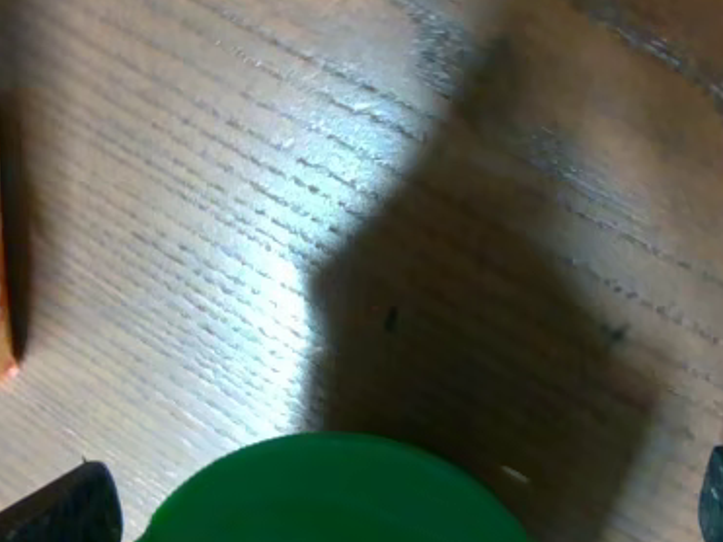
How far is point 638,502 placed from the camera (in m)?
0.109

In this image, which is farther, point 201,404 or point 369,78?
point 201,404

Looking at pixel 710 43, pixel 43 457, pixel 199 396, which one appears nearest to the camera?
pixel 710 43

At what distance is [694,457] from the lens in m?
0.101

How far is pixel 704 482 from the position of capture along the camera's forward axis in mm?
95

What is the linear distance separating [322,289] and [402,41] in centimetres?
4.6

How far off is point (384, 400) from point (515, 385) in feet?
0.086

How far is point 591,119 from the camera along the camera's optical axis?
8.7 centimetres

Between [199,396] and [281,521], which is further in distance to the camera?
[199,396]

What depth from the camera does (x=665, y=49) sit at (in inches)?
3.15

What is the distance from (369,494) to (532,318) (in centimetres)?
3.9

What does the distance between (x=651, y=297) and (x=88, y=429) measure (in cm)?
13.8

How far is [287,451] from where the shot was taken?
0.352ft

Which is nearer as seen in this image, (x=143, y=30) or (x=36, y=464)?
(x=143, y=30)

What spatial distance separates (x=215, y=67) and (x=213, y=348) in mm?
57

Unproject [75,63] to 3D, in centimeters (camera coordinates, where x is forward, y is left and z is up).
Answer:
(11.8, 5.2, 3.8)

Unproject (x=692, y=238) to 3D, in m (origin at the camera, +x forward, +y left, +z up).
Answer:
(0.088, -0.047, 0.005)

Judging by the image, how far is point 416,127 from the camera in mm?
98

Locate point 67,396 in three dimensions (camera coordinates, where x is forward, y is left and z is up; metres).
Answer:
(0.161, 0.073, -0.031)

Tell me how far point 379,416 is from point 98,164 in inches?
2.89

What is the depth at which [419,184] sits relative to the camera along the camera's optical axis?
0.332 ft

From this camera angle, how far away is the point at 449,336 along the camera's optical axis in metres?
0.110

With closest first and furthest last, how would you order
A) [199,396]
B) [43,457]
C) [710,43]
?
[710,43] < [199,396] < [43,457]
